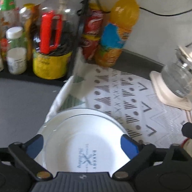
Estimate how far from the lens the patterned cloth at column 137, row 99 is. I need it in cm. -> 41.5
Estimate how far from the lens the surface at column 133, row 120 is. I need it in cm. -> 35.9
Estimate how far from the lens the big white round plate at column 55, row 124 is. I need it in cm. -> 25.5
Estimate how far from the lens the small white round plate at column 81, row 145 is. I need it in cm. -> 26.6
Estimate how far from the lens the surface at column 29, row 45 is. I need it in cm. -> 29.7
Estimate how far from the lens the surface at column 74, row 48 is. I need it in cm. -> 26.0
